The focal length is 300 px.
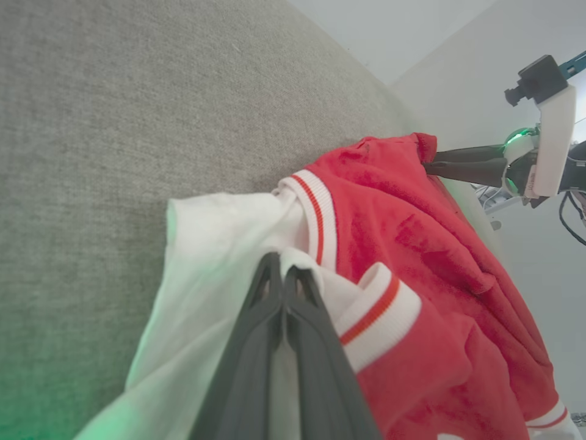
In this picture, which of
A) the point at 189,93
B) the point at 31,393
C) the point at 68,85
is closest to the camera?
the point at 31,393

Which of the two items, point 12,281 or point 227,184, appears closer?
point 12,281

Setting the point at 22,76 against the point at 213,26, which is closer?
the point at 22,76

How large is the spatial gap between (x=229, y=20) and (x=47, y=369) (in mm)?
174

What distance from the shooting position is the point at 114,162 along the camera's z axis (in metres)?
0.089

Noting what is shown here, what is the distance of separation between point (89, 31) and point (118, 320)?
10.0 cm

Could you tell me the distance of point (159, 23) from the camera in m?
0.124

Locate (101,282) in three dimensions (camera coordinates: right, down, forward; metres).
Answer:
(-0.050, 0.016, 0.077)

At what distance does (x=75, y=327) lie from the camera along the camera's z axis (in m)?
0.070

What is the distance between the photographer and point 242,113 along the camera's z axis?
13.8 centimetres

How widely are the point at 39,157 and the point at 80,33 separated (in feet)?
0.173

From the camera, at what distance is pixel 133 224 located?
0.087m

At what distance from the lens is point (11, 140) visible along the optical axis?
7.4 centimetres

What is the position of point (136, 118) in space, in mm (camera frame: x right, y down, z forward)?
(-53, -34, 99)

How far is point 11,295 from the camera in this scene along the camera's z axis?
64 millimetres

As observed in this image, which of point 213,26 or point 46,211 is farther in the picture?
point 213,26

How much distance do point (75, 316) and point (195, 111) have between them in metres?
0.082

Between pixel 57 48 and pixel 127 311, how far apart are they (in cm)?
8.7

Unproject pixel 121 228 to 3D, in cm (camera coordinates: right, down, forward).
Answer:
(-4.9, 0.2, 8.4)

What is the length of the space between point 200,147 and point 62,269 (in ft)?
0.202

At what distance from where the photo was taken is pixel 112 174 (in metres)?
0.088

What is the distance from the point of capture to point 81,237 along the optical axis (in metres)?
0.077

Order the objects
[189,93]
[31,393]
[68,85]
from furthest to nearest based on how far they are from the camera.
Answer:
[189,93] > [68,85] > [31,393]
